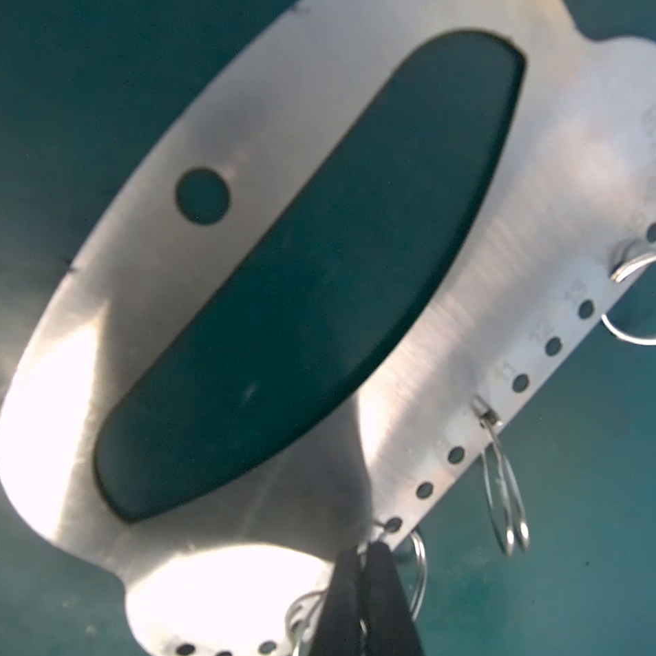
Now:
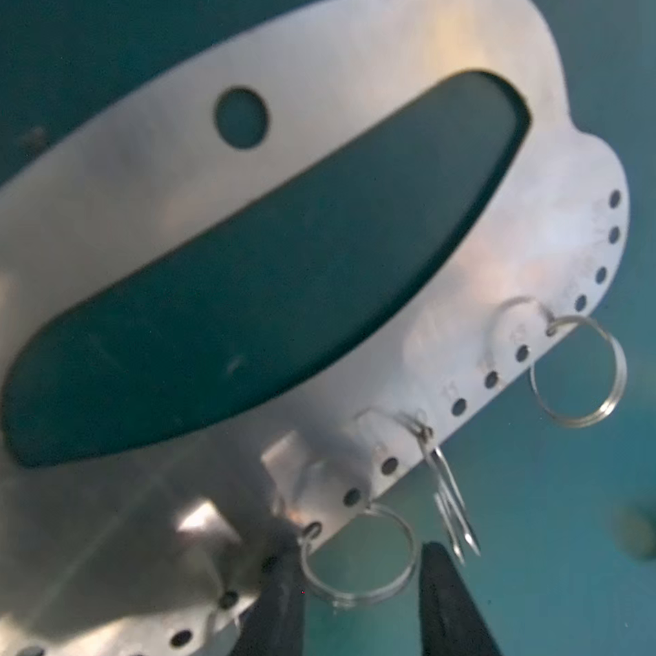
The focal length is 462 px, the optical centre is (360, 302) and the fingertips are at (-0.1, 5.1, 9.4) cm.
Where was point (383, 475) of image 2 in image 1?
[452, 464]
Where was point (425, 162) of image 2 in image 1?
[418, 148]
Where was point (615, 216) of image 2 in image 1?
out of view
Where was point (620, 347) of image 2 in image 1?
out of view
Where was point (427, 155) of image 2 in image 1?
[419, 140]
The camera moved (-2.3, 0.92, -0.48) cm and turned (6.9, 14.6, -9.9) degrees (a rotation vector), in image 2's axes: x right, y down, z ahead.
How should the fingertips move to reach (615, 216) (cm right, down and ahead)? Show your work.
In image 1: out of view, so can't triangulate
Depth ≈ 11.2 cm
Right of the camera = (x - centre x) · depth / focal length = (615 - 360) · 11.2 / 462 = 6.2 cm
Down from the camera = (y - centre y) · depth / focal length = (216 - 302) · 11.2 / 462 = -2.1 cm
Offset = (right, down, depth) - fingertips = (6.2, -2.1, 11.2) - (-0.1, 5.1, 9.4) = (6.3, -7.2, 1.8) cm
Would closing now pinch that exact spot? no
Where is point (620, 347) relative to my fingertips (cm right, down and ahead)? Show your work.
In image 1: out of view, so can't triangulate
Depth ≈ 13.1 cm
Right of the camera = (x - centre x) · depth / focal length = (620 - 360) · 13.1 / 462 = 7.4 cm
Down from the camera = (y - centre y) · depth / focal length = (347 - 302) · 13.1 / 462 = 1.3 cm
Offset = (right, down, depth) - fingertips = (7.4, 1.3, 13.1) - (-0.1, 5.1, 9.4) = (7.5, -3.8, 3.7) cm
Would closing now pinch that exact spot? no
